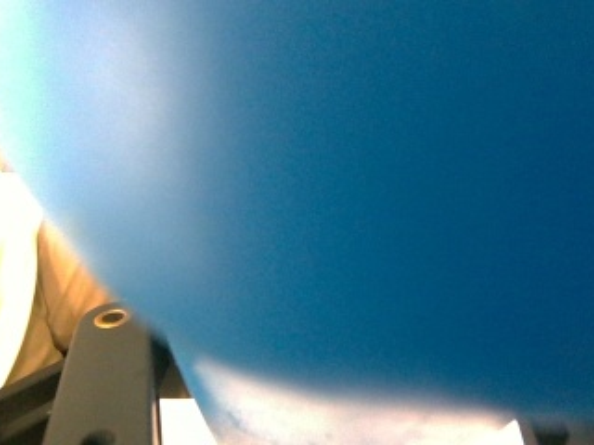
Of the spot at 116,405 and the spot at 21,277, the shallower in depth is the spot at 116,405.
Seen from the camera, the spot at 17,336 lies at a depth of 33.3 cm.
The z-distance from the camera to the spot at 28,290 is 35.6 cm.
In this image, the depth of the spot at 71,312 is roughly 38.7 cm.
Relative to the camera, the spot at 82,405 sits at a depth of 6.1 cm.
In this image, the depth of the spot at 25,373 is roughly 33.3 cm.
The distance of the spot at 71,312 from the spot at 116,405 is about 38.3 cm.
